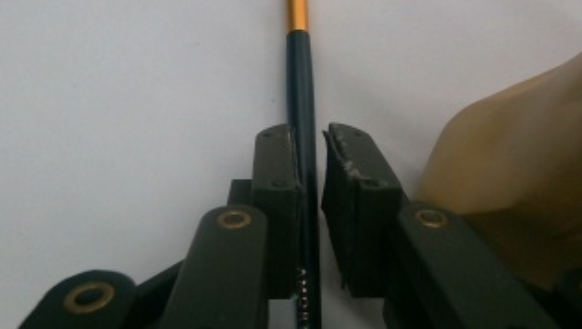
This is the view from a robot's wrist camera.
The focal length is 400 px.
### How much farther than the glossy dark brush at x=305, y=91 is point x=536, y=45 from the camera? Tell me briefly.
by 2.9 cm

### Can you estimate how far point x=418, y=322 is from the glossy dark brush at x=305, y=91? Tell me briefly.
I get 6.8 cm.

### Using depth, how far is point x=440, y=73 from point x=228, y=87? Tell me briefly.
Somewhere around 6.9 cm.

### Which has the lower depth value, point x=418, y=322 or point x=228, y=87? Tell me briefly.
Point x=418, y=322 is closest.

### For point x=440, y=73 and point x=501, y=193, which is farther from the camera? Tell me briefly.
Point x=440, y=73 is the farther one.

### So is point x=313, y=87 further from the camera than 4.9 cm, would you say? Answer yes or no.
yes

